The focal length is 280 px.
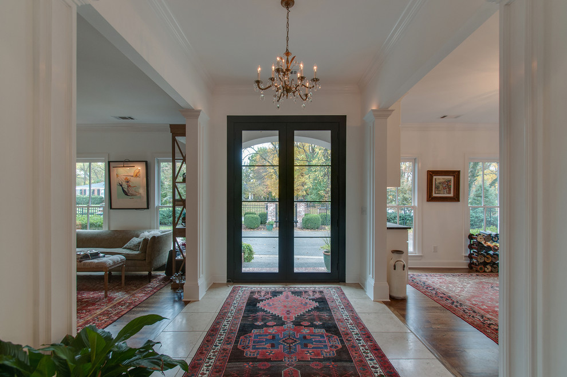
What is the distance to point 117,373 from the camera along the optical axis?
1.06m

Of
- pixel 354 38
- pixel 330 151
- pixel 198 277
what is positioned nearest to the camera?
pixel 354 38

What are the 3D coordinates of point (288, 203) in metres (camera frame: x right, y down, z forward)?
(0.07, 0.23, 4.11)

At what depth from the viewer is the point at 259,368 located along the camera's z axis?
6.86 ft

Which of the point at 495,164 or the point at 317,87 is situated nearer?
the point at 317,87

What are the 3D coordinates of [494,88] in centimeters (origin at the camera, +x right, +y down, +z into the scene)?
(286, -136, 374)

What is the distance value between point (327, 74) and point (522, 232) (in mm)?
3034

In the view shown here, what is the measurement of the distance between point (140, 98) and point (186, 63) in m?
1.46

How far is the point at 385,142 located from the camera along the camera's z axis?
3.49 metres

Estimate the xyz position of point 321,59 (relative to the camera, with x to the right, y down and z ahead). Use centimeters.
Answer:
(45, -153, 326)

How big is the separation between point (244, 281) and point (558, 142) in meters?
3.81

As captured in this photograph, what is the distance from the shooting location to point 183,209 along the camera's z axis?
13.6 ft

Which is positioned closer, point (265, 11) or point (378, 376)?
point (378, 376)

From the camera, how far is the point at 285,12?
2396 millimetres

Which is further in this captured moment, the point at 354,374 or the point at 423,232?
the point at 423,232

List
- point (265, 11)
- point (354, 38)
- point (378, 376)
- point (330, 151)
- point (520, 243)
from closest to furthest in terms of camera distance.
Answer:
point (520, 243)
point (378, 376)
point (265, 11)
point (354, 38)
point (330, 151)

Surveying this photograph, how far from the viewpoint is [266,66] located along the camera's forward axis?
3.44 meters

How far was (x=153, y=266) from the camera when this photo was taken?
460 cm

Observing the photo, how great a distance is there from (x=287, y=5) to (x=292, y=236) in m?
2.89

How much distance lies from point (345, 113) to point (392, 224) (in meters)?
1.77

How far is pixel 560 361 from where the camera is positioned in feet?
3.52

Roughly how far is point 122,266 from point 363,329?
11.3 ft

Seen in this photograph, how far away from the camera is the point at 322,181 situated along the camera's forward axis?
4.13 meters
